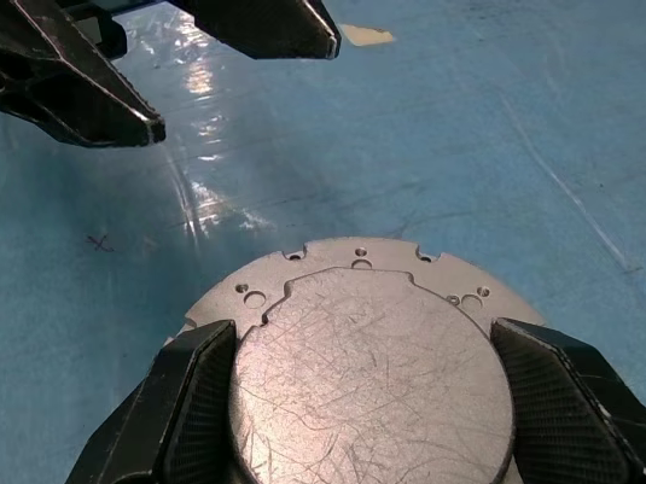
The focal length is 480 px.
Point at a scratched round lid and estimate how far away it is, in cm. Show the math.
Position in the image: (372, 413)
Endpoints: (235, 446), (495, 355)
Span in the image = √((495 − 235)² + (446 − 355)²) = 275 px
Actual span ≈ 5.1 cm
Depth = focal length × actual span ÷ span in the image = 480 × 5.1 ÷ 275 = 8.9 cm
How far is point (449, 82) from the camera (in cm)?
23.6
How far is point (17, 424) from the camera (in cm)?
14.1
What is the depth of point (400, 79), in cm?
23.9
